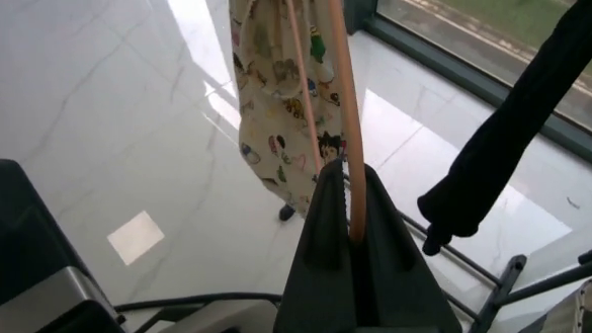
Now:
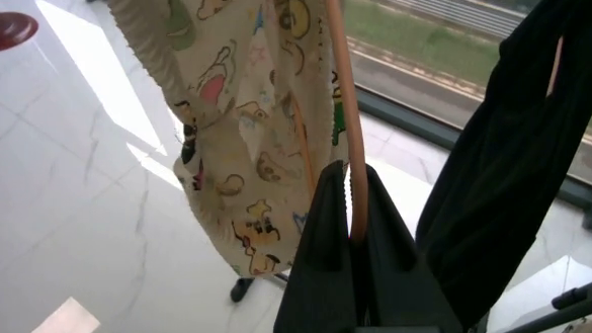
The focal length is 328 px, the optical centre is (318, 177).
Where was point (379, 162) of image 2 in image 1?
[436, 118]
